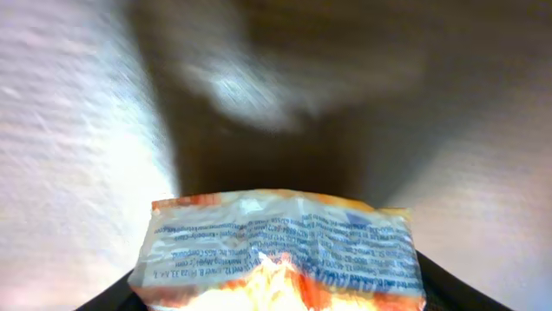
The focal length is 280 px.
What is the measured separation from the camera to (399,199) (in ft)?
0.341

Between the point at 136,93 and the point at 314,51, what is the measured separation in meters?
0.045

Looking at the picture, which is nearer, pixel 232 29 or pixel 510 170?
pixel 232 29

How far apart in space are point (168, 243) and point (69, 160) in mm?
44

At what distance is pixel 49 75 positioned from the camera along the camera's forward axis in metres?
0.065

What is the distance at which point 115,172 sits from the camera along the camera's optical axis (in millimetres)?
88

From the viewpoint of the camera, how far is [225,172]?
9.0 cm

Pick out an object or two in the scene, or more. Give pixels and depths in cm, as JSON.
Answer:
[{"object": "crinkled orange-and-white packet", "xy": [281, 247], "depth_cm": 6.4}]

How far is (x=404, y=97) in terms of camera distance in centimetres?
7.4

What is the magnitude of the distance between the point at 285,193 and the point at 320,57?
35 mm

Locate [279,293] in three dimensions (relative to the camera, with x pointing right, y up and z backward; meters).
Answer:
(0.001, -0.031, -0.062)

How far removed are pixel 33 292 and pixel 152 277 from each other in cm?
12.4

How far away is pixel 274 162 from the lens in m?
0.088

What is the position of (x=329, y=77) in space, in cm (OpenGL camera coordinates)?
(1.3, 1.9, -7.0)

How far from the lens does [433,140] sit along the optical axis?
0.085m

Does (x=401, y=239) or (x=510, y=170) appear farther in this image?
(x=510, y=170)

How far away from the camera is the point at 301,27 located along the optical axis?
0.201 ft
